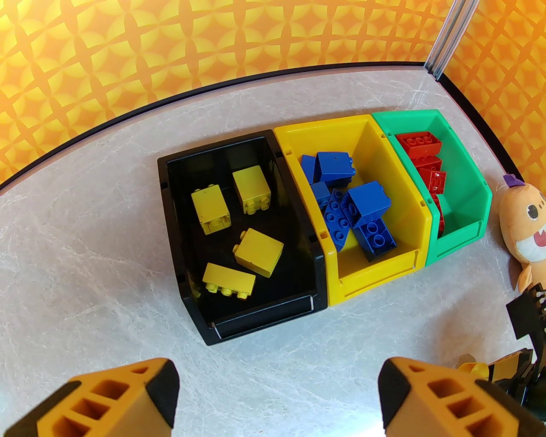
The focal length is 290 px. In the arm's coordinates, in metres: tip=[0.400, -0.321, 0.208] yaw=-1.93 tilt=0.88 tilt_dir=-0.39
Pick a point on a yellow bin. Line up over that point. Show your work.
Yellow bin: at (376, 277)
Where the gripper would land: (250, 351)
Offset right in the image: about 0.121 m
Offset up in the image: about 0.067 m
Image right, in the arm's axes = (cos(yaw), sin(yaw)) = (cos(-1.93), sin(-1.93)) = (-0.352, -0.936)
Image up, in the arm's axes = (-sin(yaw), cos(yaw)) = (0.936, -0.352)
Move = offset right * image right + offset up * image up = 0.121 * (-0.352, -0.936) + 0.067 * (0.936, -0.352) = (0.020, -0.137) m
Target = tip + move = (0.400, -0.321) + (0.020, -0.137) = (0.420, -0.458) m
Distance to move = sqrt(0.020^2 + (-0.137)^2) = 0.138 m
Lined up to begin with (within 0.02 m)? 0.138 >= 0.02, so no
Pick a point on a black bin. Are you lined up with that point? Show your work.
Black bin: at (260, 323)
Where the gripper would land: (250, 351)
Offset right in the image: about 0.009 m
Offset up in the image: about 0.027 m
Image right, in the arm's axes = (cos(yaw), sin(yaw)) = (cos(-1.93), sin(-1.93)) = (-0.352, -0.936)
Image up, in the arm's axes = (-sin(yaw), cos(yaw)) = (0.936, -0.352)
Move = offset right * image right + offset up * image up = 0.009 * (-0.352, -0.936) + 0.027 * (0.936, -0.352) = (0.022, -0.018) m
Target = tip + move = (0.400, -0.321) + (0.022, -0.018) = (0.422, -0.339) m
Distance to move = sqrt(0.022^2 + (-0.018)^2) = 0.028 m
Lined up (within 0.02 m)? 0.028 >= 0.02, so no
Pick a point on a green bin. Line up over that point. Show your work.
Green bin: at (460, 239)
Where the gripper would land: (250, 351)
Offset right in the image: about 0.247 m
Offset up in the image: about 0.105 m
Image right, in the arm's axes = (cos(yaw), sin(yaw)) = (cos(-1.93), sin(-1.93)) = (-0.352, -0.936)
Image up, in the arm's axes = (-sin(yaw), cos(yaw)) = (0.936, -0.352)
Move = offset right * image right + offset up * image up = 0.247 * (-0.352, -0.936) + 0.105 * (0.936, -0.352) = (0.011, -0.268) m
Target = tip + move = (0.400, -0.321) + (0.011, -0.268) = (0.411, -0.589) m
Distance to move = sqrt(0.011^2 + (-0.268)^2) = 0.268 m
Lined up to begin with (within 0.02 m)? 0.268 >= 0.02, so no
